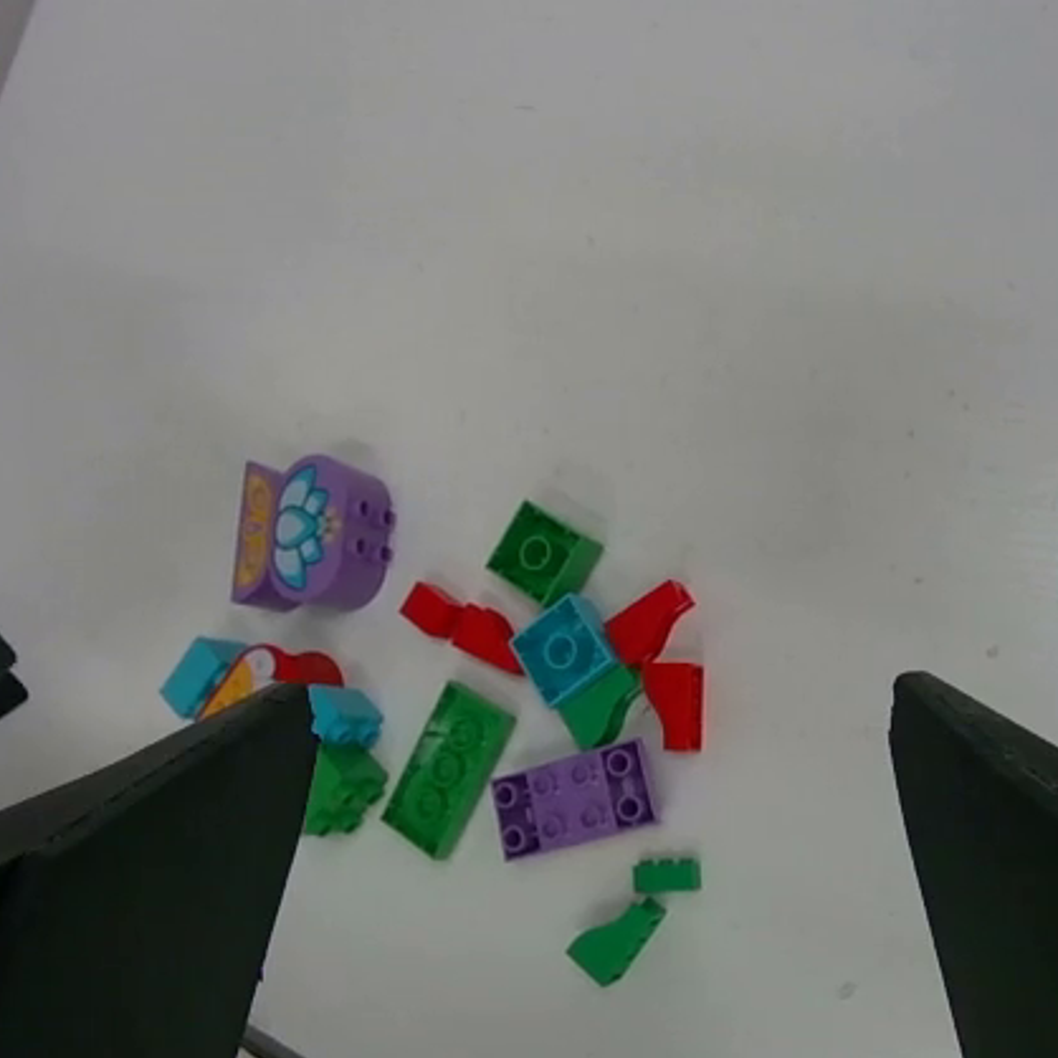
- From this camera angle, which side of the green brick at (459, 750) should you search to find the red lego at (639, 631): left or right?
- Right.
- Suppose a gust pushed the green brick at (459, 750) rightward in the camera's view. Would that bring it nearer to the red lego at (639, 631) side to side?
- Yes.
